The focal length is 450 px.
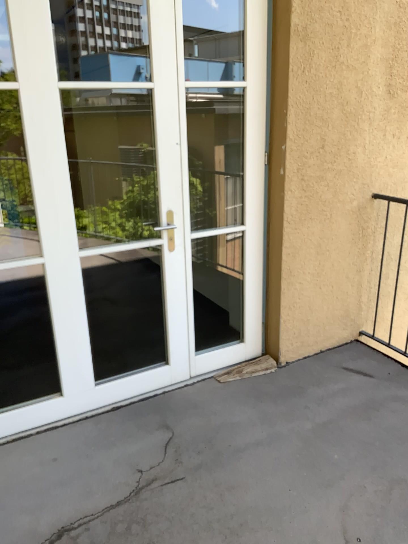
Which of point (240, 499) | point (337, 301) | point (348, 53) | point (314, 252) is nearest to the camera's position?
point (240, 499)

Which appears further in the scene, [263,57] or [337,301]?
[337,301]

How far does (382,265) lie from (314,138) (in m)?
1.06

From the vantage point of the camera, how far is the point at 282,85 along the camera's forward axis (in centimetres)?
243

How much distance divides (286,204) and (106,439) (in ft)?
5.29

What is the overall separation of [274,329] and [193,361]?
553mm

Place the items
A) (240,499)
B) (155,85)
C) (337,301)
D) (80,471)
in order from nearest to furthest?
(240,499), (80,471), (155,85), (337,301)

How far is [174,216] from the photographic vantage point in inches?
97.6

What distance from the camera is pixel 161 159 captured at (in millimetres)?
2361

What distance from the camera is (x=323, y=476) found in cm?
203

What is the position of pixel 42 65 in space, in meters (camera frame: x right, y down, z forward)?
(-0.69, -0.86, 1.97)

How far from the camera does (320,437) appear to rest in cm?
226

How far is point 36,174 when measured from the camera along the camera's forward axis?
2092 millimetres

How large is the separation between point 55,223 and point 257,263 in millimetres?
1227

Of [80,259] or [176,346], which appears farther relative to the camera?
[176,346]

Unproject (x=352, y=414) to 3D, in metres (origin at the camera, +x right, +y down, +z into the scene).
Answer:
(0.80, 0.79, 2.42)

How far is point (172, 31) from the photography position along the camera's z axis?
2.20 metres

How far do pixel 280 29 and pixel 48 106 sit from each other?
124 cm

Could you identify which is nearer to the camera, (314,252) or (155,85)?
(155,85)

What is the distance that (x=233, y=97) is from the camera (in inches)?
96.9

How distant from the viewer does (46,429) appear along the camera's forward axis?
241 cm

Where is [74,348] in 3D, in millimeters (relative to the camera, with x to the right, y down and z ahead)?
(-678, 434, 2395)

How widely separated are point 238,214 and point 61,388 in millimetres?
1411
